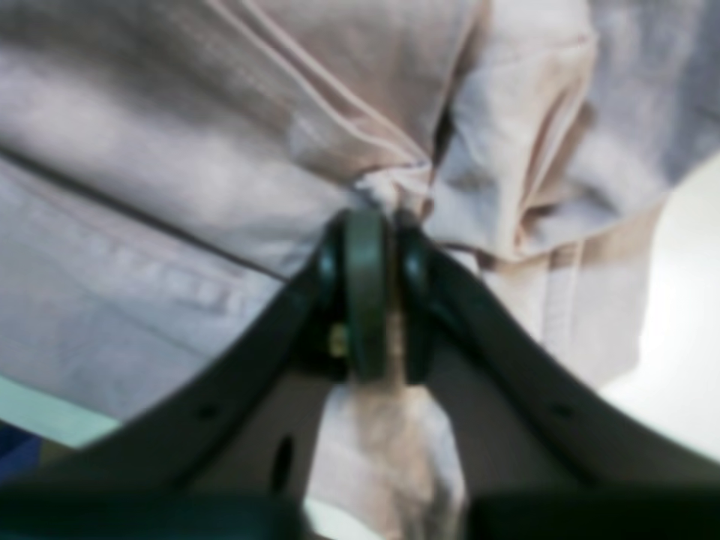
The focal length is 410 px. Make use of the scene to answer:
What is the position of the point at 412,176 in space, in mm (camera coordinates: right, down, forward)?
(14, -25, 108)

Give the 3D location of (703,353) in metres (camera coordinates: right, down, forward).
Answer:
(0.103, 0.025, 0.116)

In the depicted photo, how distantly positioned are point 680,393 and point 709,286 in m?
0.035

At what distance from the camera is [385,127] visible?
0.106m

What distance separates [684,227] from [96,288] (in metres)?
0.167

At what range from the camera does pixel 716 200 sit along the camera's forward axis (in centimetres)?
10.4

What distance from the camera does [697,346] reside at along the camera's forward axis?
0.115m

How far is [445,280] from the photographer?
0.087 meters

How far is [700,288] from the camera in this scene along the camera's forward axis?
0.111 m

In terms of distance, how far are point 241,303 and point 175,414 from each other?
6.4 cm

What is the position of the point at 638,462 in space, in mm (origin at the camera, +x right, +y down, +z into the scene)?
(34, 23, 47)

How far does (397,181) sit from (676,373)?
103mm

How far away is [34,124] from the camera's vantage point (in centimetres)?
11.4

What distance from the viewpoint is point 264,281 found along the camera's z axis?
120 mm

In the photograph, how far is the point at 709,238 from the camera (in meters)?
0.107

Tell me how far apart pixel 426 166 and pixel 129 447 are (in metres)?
0.087

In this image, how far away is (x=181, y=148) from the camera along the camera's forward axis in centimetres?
11.3
